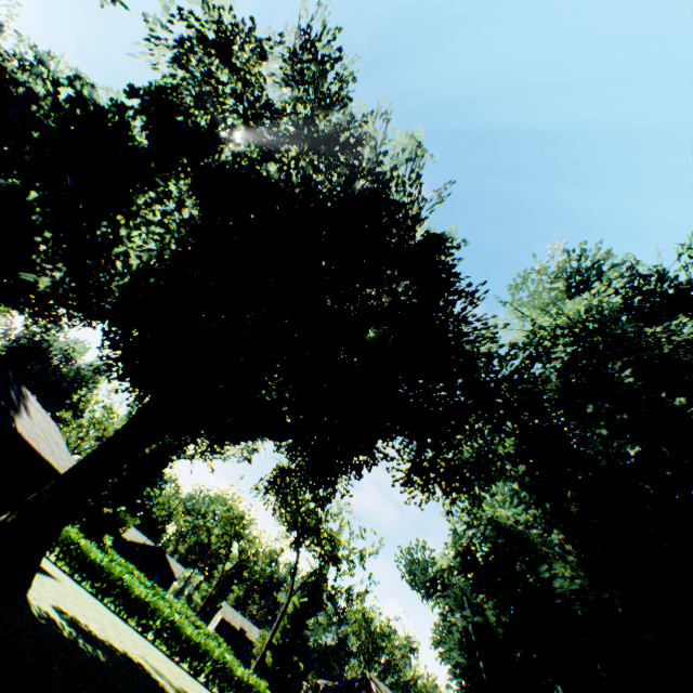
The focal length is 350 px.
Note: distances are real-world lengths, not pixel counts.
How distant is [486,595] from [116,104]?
117ft

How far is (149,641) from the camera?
22.5 metres

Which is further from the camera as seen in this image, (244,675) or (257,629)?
(257,629)

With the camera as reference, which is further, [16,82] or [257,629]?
[257,629]

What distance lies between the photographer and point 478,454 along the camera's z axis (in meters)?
21.5

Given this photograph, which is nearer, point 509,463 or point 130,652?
point 130,652

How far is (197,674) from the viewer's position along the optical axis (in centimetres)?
2306

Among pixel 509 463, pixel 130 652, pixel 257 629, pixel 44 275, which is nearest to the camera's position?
pixel 44 275

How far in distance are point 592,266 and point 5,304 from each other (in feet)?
147

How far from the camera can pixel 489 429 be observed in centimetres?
1773

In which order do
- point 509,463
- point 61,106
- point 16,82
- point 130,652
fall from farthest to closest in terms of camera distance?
point 16,82
point 509,463
point 130,652
point 61,106

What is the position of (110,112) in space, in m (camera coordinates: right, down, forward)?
(-8.58, -8.54, 12.62)

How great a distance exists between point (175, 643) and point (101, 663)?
595 inches

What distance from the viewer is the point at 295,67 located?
1914 cm

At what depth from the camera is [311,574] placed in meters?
40.8

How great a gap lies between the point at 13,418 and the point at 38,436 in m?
3.38

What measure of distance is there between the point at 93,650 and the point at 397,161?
28.3 metres

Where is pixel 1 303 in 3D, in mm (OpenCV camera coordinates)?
(-32285, -4004, 32438)

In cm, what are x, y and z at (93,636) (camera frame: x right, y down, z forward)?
(-1038, 1189, 1423)

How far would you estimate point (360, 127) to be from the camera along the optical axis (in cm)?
1780

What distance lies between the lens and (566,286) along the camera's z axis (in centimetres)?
2362

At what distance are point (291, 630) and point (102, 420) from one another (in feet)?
150

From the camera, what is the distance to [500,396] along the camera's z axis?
749 inches
